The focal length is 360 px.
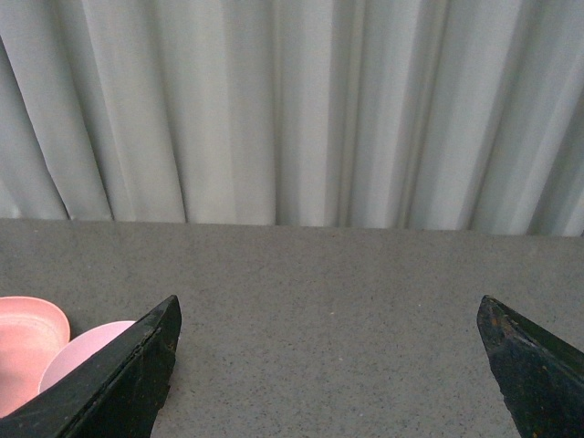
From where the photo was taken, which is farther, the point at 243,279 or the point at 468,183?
the point at 468,183

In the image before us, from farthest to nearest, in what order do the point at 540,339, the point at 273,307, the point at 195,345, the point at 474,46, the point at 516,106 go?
the point at 516,106, the point at 474,46, the point at 273,307, the point at 195,345, the point at 540,339

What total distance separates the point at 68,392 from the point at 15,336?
0.519 meters

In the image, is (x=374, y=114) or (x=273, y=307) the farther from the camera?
(x=374, y=114)

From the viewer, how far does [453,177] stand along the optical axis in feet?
2.184

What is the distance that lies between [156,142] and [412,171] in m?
0.471

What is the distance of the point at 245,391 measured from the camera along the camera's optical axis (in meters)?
0.399

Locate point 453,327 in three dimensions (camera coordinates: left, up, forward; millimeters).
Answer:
(-215, -138, 481)

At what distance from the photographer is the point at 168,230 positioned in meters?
0.684

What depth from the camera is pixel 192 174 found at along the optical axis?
0.669m

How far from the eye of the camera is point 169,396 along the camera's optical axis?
39.2 centimetres

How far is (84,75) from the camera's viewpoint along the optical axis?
1.883 feet

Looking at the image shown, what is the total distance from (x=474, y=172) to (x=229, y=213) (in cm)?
45.9

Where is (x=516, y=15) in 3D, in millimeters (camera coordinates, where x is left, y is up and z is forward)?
(-318, 296, 510)

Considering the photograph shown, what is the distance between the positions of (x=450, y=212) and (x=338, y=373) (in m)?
0.428

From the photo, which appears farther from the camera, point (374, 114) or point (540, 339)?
point (374, 114)

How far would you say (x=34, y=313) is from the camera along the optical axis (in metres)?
0.474

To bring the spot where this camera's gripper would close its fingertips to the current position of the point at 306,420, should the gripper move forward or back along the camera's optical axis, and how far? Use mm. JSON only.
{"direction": "forward", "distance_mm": 270}

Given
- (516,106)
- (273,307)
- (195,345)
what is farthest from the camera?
(516,106)

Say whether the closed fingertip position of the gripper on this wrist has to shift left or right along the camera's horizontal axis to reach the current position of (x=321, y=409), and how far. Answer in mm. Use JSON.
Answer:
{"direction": "right", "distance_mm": 23}

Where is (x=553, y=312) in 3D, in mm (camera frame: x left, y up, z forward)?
(-369, -126, 509)

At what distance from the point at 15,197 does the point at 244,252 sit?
1.512 feet

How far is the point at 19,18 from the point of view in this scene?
0.507m

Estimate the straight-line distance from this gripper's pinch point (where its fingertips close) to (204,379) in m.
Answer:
0.364

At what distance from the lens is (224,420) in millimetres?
370

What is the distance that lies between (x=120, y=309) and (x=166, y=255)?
131 mm

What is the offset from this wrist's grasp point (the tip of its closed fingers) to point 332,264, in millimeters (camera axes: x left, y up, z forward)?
(-58, -44, 499)
